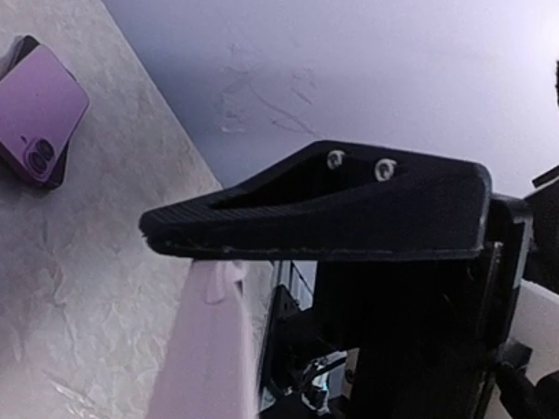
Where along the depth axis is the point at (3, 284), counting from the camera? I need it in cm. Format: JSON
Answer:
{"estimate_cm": 24.2}
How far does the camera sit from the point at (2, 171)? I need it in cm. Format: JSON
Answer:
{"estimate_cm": 28.0}
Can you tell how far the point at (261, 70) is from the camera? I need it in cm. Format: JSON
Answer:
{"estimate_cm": 67.7}
